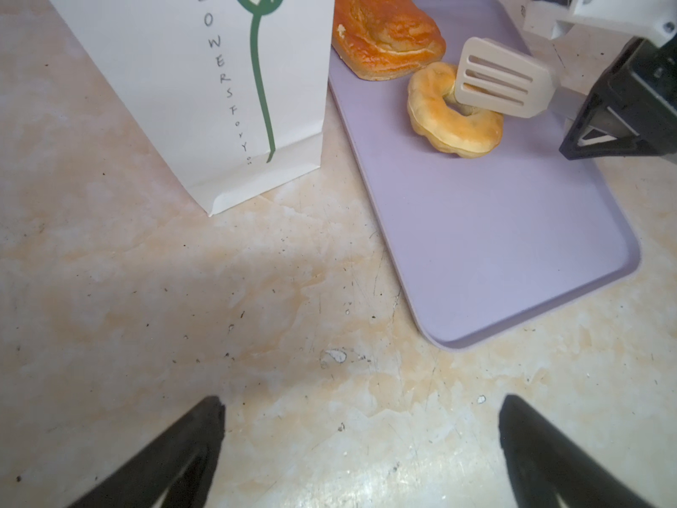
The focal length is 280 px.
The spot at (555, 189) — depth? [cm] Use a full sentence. The camera sees the spot at (555, 189) at a depth of 29.4 centimeters.
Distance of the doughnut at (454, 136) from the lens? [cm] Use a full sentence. The range from the camera to the doughnut at (454, 136) is 25.5 centimeters.
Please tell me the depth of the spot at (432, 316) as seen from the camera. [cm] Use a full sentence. Along the camera's viewing axis, the spot at (432, 316) is 24.2 centimeters out.
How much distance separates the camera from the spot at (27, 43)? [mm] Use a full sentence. The camera is separated from the spot at (27, 43) by 277 millimeters.
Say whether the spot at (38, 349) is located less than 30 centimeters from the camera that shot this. yes
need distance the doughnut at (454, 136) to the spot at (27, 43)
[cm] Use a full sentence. The segment joining the doughnut at (454, 136) and the spot at (27, 43) has a length of 39.2 centimeters.
